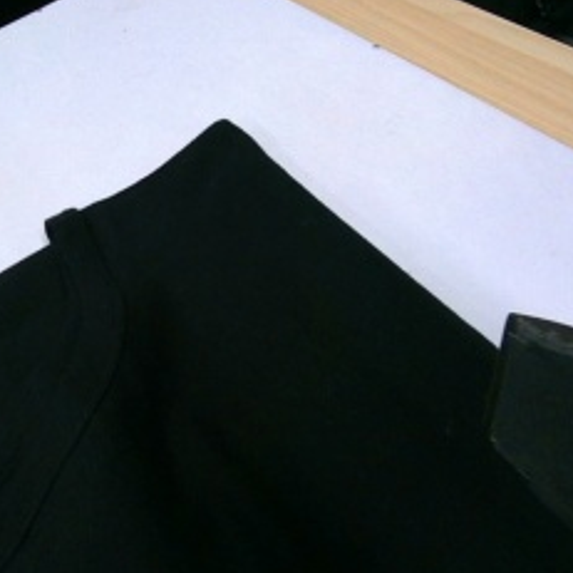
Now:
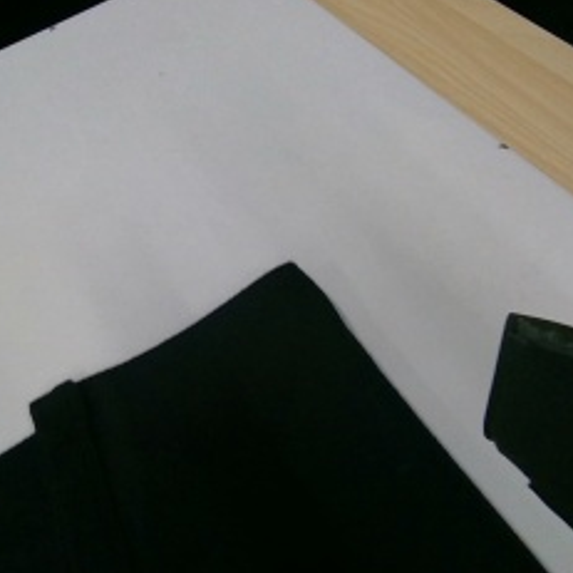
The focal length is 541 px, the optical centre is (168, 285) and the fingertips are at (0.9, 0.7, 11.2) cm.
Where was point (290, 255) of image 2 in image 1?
[224, 116]
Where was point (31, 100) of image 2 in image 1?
[26, 57]
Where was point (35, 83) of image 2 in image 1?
[29, 46]
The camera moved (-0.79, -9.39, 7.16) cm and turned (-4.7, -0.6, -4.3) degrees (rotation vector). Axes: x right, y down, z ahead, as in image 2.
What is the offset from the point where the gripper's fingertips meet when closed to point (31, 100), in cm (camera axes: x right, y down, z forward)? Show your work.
Same point in image 1: (26, 57)
Lens distortion: small
With the camera's turn undone = (26, 57) rotated by (4.7, 0.6, 4.3) degrees = (46, -7)
Disparity in y = -7 - 100 = -107 px
Pixels from centre = -7 - 285 = -292 px
Depth = (focal length * move down - pixels from centre * move ahead) / disparity = (541 * (-9.39) - (-292) * 7.16) / (-107) = (-5079.99 - (-2090.72)) / (-107) = -2989.27 / (-107) = 27.9 cm
Right of the camera = (x - centre x) * depth / focal length = (31 - 168) * 27.9 / 541 = -7.1 cm
Down from the camera = (y - centre y) * depth / focal length = (100 - 285) * 27.9 / 541 = -9.5 cm
Offset = (right, down, depth) - fingertips = (-7.1, -9.5, 27.9) - (0.9, 0.7, 11.2) = (-8.0, -10.2, 16.7) cm
Between the fingers? no
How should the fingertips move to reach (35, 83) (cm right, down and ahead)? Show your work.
Same point in image 1: (29, 46)
Lens distortion: small
With the camera's turn undone = (29, 46) rotated by (4.7, 0.6, 4.3) degrees = (50, -19)
Disparity in y = -19 - 83 = -102 px
Pixels from centre = -19 - 285 = -304 px
Depth = (focal length * move down - pixels from centre * move ahead) / disparity = (541 * (-9.39) - (-304) * 7.16) / (-102) = (-5079.99 - (-2176.64)) / (-102) = -2903.35 / (-102) = 28.5 cm
Right of the camera = (x - centre x) * depth / focal length = (35 - 168) * 28.5 / 541 = -7.0 cm
Down from the camera = (y - centre y) * depth / focal length = (83 - 285) * 28.5 / 541 = -10.6 cm
Offset = (right, down, depth) - fingertips = (-7.0, -10.6, 28.5) - (0.9, 0.7, 11.2) = (-7.9, -11.3, 17.3) cm
Between the fingers? no
